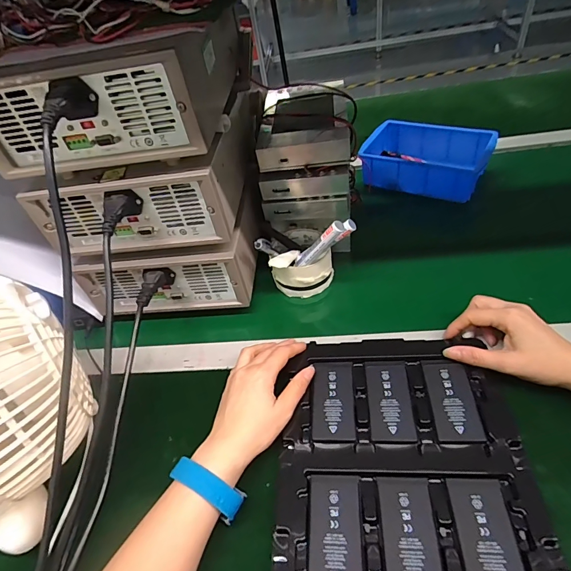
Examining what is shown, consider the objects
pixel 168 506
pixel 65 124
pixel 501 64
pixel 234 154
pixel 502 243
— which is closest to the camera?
pixel 168 506

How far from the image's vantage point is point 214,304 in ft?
1.644

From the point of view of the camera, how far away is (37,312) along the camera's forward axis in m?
0.332

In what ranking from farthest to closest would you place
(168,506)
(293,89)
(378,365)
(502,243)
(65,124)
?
(502,243)
(293,89)
(378,365)
(65,124)
(168,506)

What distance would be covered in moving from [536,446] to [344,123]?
0.412 metres

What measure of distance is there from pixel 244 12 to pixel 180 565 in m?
2.765

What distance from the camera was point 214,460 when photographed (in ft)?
1.088

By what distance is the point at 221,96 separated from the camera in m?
0.420

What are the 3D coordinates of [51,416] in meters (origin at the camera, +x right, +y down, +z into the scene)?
(-0.187, 0.105, 0.300)

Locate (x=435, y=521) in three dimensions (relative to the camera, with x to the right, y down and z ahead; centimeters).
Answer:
(12.3, 19.3, 30.8)

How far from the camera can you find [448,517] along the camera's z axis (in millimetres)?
307

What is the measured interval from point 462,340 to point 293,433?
0.683 feet

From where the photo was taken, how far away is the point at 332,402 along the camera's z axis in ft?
1.286

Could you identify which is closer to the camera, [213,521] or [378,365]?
[213,521]

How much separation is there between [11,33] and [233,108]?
23.3 cm

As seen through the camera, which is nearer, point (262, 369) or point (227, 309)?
point (262, 369)

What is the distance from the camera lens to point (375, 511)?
0.319 meters

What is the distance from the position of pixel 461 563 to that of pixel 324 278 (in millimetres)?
321

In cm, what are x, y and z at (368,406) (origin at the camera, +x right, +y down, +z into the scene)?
(8.5, 12.4, 38.3)

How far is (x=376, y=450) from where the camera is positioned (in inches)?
14.03

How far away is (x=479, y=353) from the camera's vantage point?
0.380 m

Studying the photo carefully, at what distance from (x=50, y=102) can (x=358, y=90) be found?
8.575ft

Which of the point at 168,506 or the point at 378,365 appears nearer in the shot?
the point at 168,506
